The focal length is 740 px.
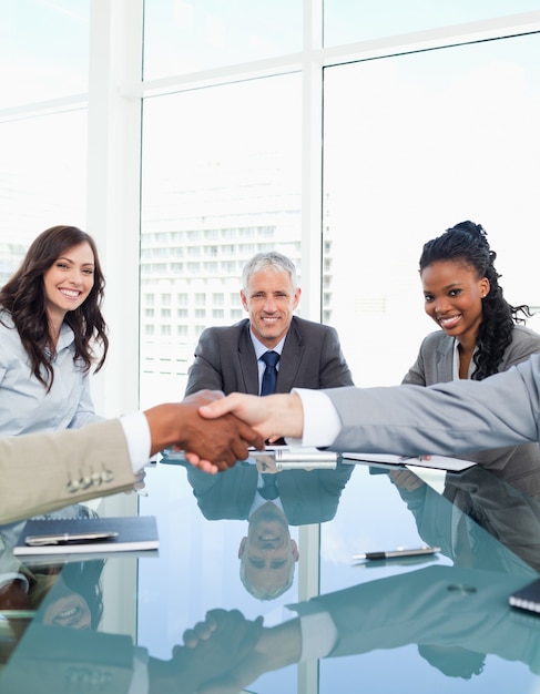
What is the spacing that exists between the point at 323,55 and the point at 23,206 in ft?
8.96

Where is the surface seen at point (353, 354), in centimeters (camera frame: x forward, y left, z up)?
(474, -53, -5)

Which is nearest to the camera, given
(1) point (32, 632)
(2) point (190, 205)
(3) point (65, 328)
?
(1) point (32, 632)

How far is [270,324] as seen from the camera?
11.0ft

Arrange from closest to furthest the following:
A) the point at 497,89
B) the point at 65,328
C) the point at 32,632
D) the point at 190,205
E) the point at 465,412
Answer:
1. the point at 32,632
2. the point at 465,412
3. the point at 65,328
4. the point at 497,89
5. the point at 190,205

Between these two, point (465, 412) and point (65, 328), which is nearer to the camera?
point (465, 412)

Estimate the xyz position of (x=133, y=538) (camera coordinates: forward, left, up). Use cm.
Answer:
(143, 26, -37)

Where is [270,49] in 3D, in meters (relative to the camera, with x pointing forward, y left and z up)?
(4.80, 0.00, 1.93)

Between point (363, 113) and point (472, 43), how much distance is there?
2.41 ft

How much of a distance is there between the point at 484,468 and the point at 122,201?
3744 mm

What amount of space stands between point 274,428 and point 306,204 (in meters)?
3.12

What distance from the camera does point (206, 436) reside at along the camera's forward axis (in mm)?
1932

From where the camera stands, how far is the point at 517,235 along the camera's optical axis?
4.14 m

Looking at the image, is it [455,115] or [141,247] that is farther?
[141,247]

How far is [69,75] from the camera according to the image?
557cm

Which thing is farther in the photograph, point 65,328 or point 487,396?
point 65,328

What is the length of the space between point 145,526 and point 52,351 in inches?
60.7

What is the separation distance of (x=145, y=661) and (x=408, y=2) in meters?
4.28

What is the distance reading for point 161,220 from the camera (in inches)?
213

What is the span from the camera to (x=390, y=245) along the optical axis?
4.53m

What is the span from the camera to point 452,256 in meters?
2.80

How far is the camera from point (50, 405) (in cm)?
282

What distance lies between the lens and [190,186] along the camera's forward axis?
5.27 meters
